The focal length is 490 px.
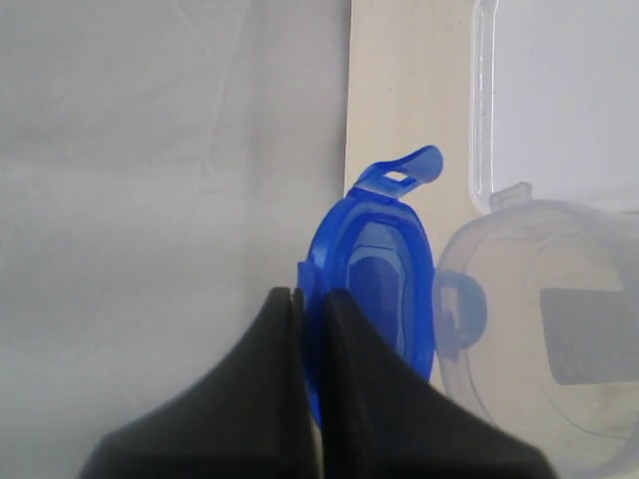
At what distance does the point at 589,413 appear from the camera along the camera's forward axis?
302 mm

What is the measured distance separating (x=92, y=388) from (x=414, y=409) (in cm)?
53.4

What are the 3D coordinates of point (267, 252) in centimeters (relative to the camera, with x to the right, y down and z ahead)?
(-6.1, 4.4, 59.2)

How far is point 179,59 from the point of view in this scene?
561 millimetres

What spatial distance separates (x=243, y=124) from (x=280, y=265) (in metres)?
0.18

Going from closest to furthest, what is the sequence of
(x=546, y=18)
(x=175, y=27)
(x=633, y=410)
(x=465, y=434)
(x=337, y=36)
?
(x=465, y=434)
(x=633, y=410)
(x=546, y=18)
(x=175, y=27)
(x=337, y=36)

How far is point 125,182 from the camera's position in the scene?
53.5 cm

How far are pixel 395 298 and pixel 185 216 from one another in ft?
1.41

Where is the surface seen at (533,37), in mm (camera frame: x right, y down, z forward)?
(155, -129, 357)

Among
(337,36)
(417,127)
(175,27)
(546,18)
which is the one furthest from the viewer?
(337,36)

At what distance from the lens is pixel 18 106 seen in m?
0.50

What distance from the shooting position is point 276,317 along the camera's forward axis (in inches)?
4.10

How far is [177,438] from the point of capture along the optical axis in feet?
0.18

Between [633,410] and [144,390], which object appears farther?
[144,390]

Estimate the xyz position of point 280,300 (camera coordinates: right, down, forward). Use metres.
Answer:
(-0.009, 0.020, 0.115)

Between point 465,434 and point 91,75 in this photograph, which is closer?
point 465,434

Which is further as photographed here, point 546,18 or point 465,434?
point 546,18

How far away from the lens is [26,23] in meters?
0.50

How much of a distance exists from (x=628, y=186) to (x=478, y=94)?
0.486 ft

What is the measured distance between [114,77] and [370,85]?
0.938ft

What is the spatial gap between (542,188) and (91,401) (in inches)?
18.74

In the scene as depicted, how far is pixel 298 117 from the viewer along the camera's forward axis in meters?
0.61

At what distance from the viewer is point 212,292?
0.56 meters
